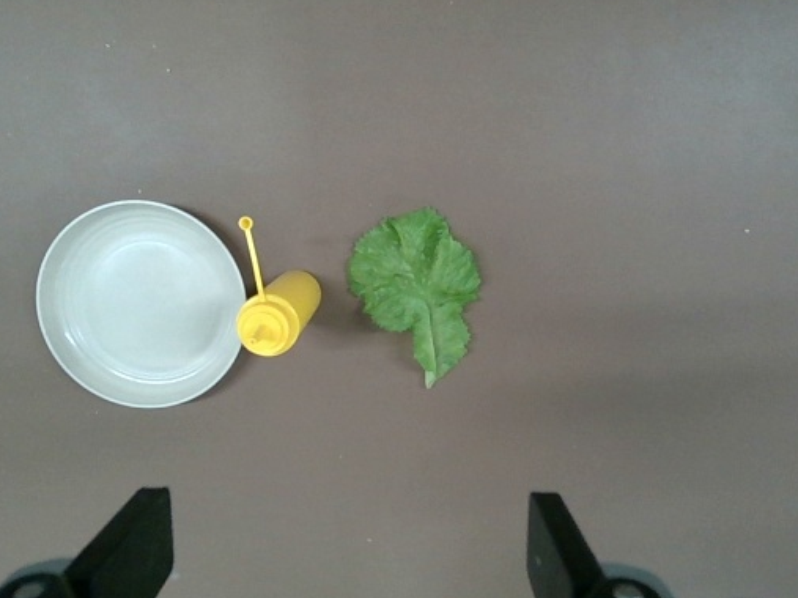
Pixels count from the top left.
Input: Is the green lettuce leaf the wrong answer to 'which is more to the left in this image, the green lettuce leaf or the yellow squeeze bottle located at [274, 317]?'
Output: Yes
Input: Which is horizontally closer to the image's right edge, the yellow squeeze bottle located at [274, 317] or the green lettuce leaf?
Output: The green lettuce leaf
